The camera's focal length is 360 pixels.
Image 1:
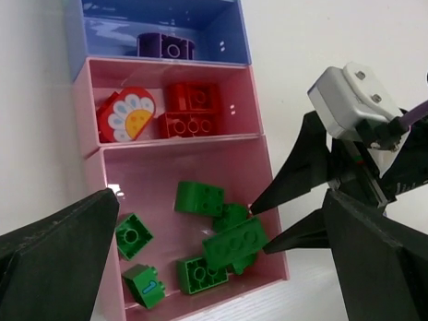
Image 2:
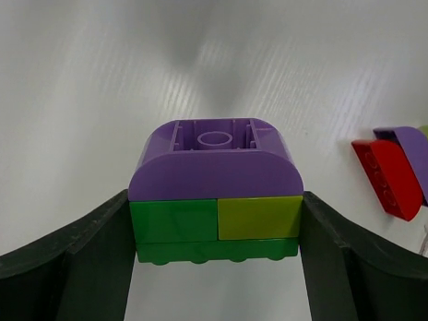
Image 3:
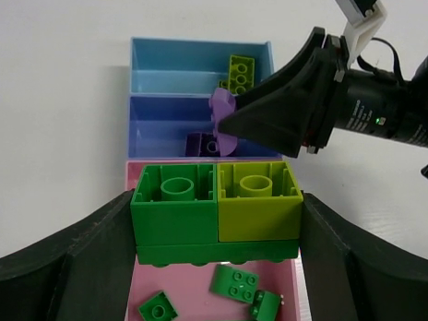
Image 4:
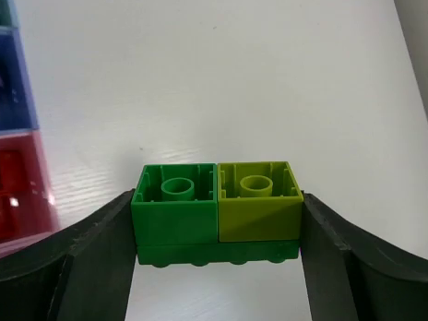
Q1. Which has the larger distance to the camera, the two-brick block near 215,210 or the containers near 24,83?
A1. The containers

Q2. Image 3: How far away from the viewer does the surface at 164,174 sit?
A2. 15.2 cm

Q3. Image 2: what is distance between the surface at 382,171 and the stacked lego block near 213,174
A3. 16.8 cm

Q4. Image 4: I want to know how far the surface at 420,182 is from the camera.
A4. 68.7 cm

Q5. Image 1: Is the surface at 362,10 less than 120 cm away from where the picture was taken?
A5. Yes

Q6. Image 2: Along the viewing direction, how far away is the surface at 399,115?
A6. 27.1 cm

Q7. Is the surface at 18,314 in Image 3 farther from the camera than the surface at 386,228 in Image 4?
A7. No

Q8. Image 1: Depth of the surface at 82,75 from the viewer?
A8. 31.0 cm

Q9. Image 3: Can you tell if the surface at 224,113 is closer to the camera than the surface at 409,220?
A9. Yes

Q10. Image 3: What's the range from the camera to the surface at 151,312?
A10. 37.6 cm

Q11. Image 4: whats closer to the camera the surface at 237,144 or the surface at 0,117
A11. The surface at 0,117

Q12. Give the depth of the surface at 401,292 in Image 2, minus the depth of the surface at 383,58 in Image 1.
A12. -57.7 cm

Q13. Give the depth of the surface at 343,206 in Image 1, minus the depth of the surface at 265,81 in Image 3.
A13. -23.3 cm

